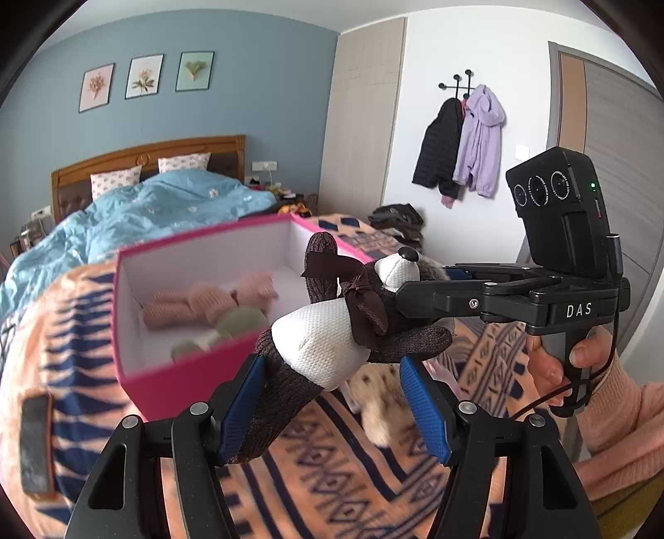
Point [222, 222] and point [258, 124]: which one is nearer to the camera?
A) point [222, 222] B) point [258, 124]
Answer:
A)
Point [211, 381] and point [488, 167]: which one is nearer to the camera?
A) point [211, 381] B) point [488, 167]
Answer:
A)
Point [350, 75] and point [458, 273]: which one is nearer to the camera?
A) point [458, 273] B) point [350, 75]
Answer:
A)
